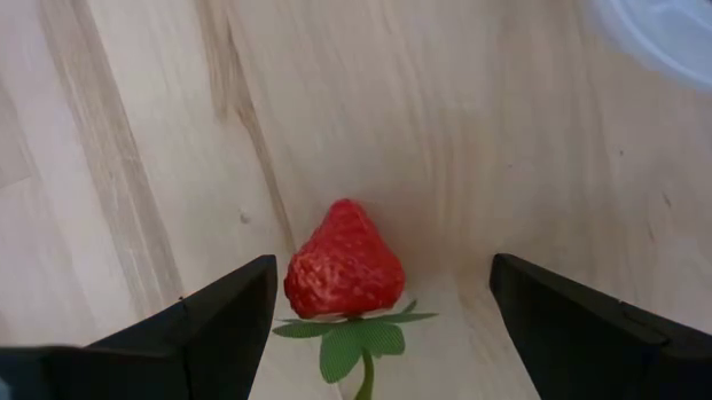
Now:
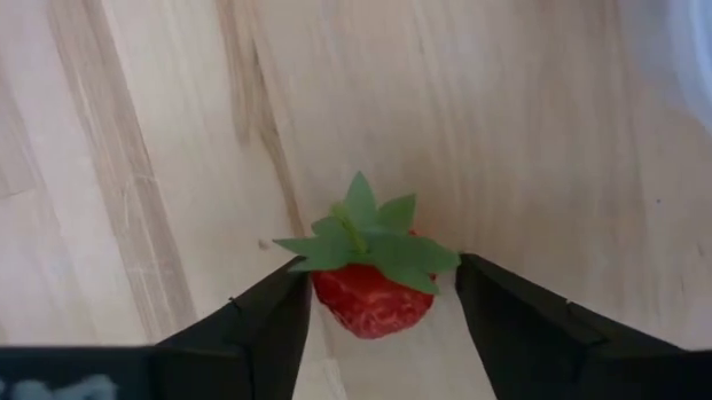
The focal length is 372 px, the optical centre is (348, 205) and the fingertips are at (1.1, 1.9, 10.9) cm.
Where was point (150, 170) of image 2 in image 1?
[136, 150]
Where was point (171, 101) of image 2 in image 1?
[153, 84]
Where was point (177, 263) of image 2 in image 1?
[164, 240]
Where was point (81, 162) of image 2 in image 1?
[72, 148]
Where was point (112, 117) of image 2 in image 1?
[99, 102]
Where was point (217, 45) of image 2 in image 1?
[194, 28]
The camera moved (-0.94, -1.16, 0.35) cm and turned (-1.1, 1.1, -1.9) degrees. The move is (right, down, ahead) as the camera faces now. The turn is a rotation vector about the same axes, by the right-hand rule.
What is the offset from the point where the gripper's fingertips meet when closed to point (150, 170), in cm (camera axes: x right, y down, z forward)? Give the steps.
In image 1: (136, 150)
Lens distortion: small
Corrected for the turn = (136, 150) rotated by (1.1, -1.1, 1.9) degrees = (128, 135)
Parallax in y = 135 − 170 = -35 px
Pixels from centre = 135 − 205 = -70 px
Depth = (focal length × move down − pixels from centre × move ahead) / parallax = (372 × (-1.16) − (-70) × 0.35) / (-35) = (-431.52 − (-24.5)) / (-35) = -407.02 / (-35) = 11.6 cm
Right of the camera = (x − centre x) × depth / focal length = (150 − 348) × 11.6 / 372 = -6.2 cm
Down from the camera = (y − centre y) × depth / focal length = (170 − 205) × 11.6 / 372 = -1.1 cm
Offset = (right, down, depth) − fingertips = (-6.2, -1.1, 11.6) − (1.1, 1.9, 10.9) = (-7.3, -3.0, 0.7) cm
If I closed now, would that point be between the fingertips? no
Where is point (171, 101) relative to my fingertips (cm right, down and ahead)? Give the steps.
In image 1: (153, 84)
Lens distortion: small
Corrected for the turn = (153, 84) rotated by (1.1, -1.1, 1.9) degrees = (147, 68)
Parallax in y = 68 − 101 = -33 px
Pixels from centre = 68 − 205 = -137 px
Depth = (focal length × move down − pixels from centre × move ahead) / parallax = (372 × (-1.16) − (-137) × 0.35) / (-33) = (-431.52 − (-47.95)) / (-33) = -383.57 / (-33) = 11.6 cm
Right of the camera = (x − centre x) × depth / focal length = (171 − 348) × 11.6 / 372 = -5.5 cm
Down from the camera = (y − centre y) × depth / focal length = (101 − 205) × 11.6 / 372 = -3.2 cm
Offset = (right, down, depth) − fingertips = (-5.5, -3.2, 11.6) − (1.1, 1.9, 10.9) = (-6.6, -5.1, 0.7) cm
If I closed now, would that point be between the fingertips? no
